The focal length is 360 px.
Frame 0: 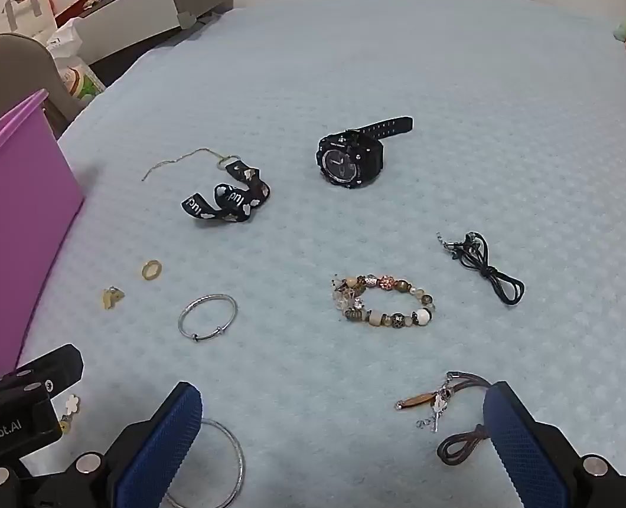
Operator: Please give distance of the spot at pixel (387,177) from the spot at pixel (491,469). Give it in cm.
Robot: 28.5
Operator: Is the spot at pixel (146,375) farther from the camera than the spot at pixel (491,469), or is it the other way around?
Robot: spot at pixel (146,375)
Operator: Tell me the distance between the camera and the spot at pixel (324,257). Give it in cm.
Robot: 31.1
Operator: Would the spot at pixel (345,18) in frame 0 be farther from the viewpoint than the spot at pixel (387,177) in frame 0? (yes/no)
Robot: Yes.
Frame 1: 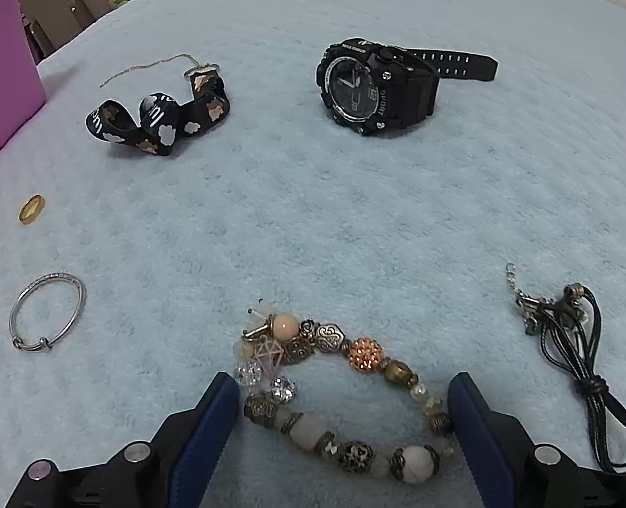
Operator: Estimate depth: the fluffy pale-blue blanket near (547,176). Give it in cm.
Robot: 15.9
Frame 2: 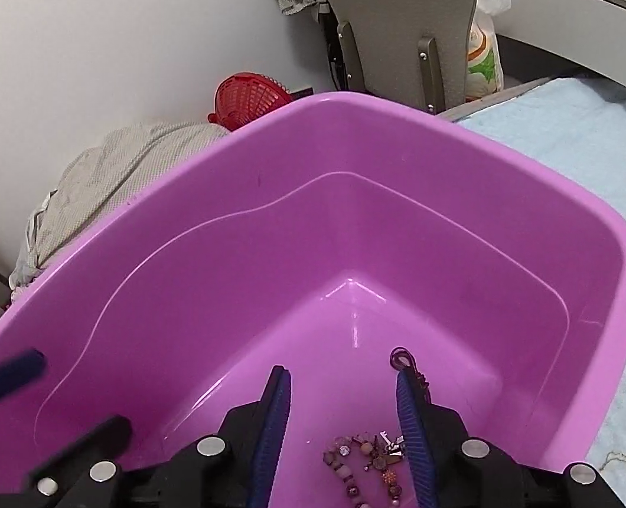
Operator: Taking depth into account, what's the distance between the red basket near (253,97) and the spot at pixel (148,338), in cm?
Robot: 81.7
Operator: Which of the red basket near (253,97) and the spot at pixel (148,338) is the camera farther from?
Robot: red basket near (253,97)
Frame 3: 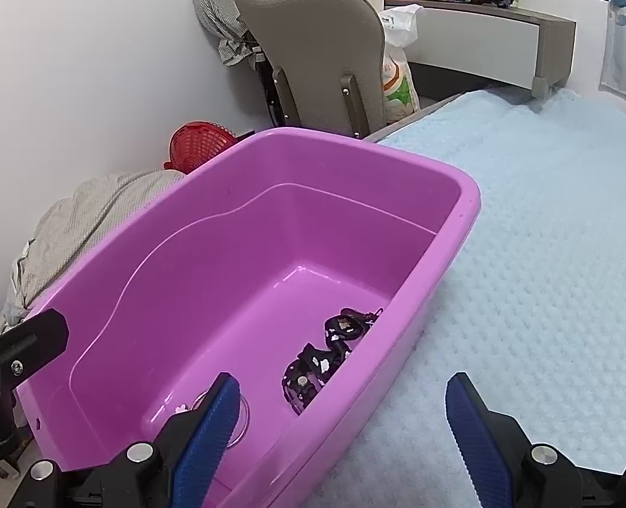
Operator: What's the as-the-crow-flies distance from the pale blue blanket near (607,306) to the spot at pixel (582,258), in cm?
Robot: 8.9
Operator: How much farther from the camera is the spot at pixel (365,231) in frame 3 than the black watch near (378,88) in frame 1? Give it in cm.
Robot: 21.9
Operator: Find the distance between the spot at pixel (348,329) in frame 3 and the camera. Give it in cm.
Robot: 39.1
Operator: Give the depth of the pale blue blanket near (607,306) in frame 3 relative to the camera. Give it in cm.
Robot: 35.0
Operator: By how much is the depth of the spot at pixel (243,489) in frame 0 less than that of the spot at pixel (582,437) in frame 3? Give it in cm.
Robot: 5.1
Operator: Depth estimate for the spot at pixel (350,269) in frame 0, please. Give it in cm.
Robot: 29.8
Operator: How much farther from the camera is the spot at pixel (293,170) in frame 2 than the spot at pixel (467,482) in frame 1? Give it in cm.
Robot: 18.5
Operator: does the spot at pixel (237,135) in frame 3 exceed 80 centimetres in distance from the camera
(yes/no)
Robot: Yes.
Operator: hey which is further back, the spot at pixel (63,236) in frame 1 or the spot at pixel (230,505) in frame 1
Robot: spot at pixel (63,236) in frame 1
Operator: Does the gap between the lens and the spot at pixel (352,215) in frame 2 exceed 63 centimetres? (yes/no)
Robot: No.
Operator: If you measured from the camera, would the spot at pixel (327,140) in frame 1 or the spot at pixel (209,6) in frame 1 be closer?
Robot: spot at pixel (327,140) in frame 1
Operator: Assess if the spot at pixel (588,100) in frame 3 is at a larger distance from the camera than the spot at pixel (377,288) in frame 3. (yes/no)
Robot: Yes.
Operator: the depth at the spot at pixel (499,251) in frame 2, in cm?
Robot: 21.3
